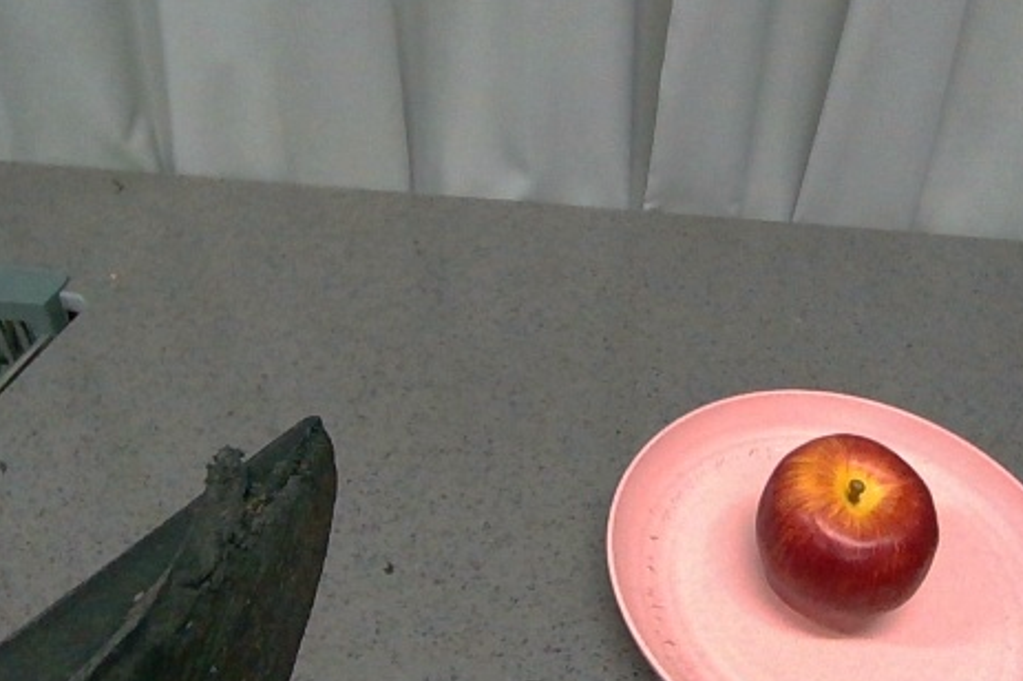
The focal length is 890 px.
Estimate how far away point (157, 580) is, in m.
0.071
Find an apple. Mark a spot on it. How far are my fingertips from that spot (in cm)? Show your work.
Where the fingertips would meet: at (702, 450), depth ≈ 10.2 cm
Apple: at (847, 518), depth ≈ 37.7 cm
Ahead = object depth - fingertip depth = 37.7 - 10.2 = 27.5 cm
Right of the fingertips ≈ 9.0 cm
Down from the fingertips ≈ 8.0 cm
Total distance = sqrt(ahead^2 + right^2 + down^2) = sqrt(27.5^2 + 9.0^2 + 8.0^2) = 30.0 cm
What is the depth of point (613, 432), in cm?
51.9
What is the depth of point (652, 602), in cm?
40.5
